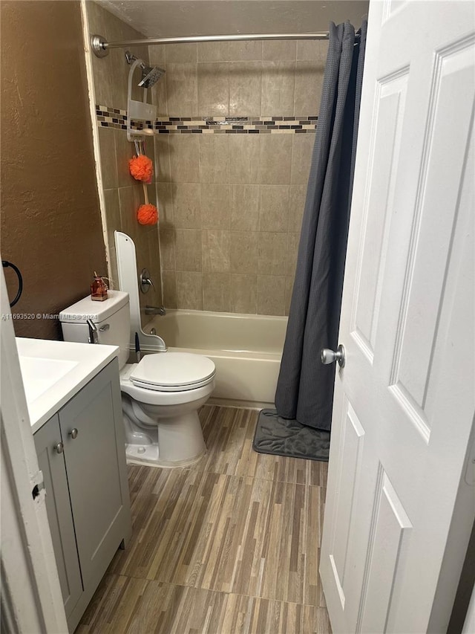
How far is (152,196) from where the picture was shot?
2.98 meters

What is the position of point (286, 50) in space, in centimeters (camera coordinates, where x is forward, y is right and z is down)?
(262, 30, -160)

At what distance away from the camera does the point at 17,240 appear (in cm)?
160

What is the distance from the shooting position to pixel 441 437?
25.8 inches

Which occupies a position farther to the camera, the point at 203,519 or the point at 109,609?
the point at 203,519

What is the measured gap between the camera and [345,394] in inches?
48.1

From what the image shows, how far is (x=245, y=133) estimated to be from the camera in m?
2.81

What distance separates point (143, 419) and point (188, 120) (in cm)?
192

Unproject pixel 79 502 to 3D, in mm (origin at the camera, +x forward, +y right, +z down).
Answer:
(1327, -481, 564)

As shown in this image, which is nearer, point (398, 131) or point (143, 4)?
point (398, 131)

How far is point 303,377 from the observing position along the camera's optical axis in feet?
7.72

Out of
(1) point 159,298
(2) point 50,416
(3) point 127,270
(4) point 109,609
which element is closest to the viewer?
(2) point 50,416

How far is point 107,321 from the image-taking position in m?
1.95

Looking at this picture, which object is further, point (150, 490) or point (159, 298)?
point (159, 298)

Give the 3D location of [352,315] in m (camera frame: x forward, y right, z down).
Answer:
(1.17, 0.31, 0.00)

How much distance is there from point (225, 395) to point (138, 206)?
1276 mm

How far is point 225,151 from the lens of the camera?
2861 millimetres

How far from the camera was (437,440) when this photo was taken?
668 mm

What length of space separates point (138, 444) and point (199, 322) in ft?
3.81

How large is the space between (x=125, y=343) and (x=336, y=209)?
1.23m

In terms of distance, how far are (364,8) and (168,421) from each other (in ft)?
7.36

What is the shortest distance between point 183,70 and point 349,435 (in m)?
2.55

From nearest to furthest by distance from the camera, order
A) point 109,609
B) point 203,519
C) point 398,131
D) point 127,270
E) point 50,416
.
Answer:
1. point 398,131
2. point 50,416
3. point 109,609
4. point 203,519
5. point 127,270
